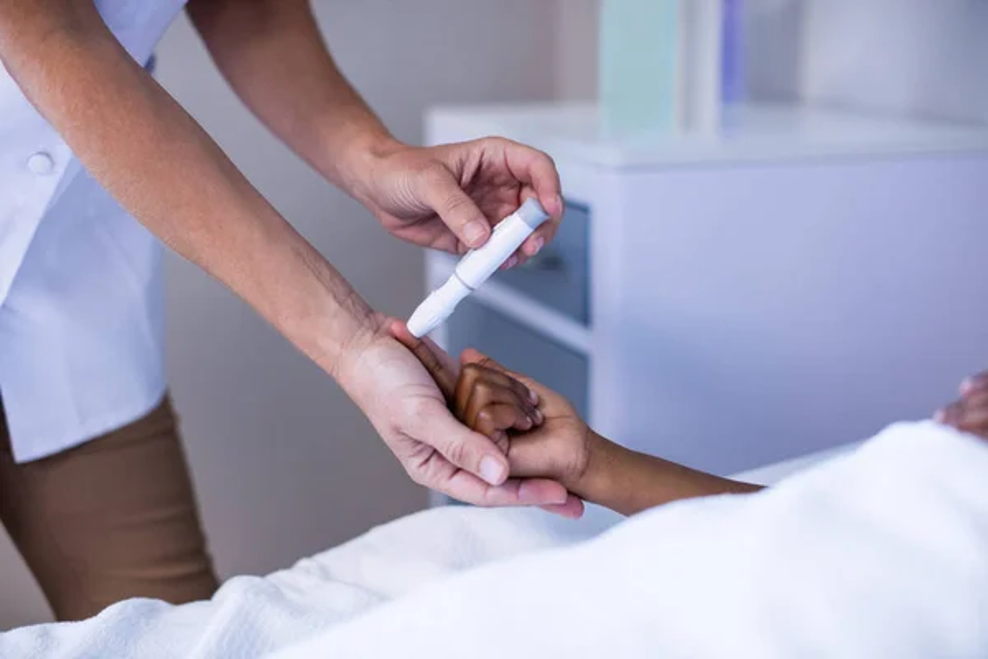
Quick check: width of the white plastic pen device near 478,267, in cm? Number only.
1.9
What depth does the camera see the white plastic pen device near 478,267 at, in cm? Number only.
113.9
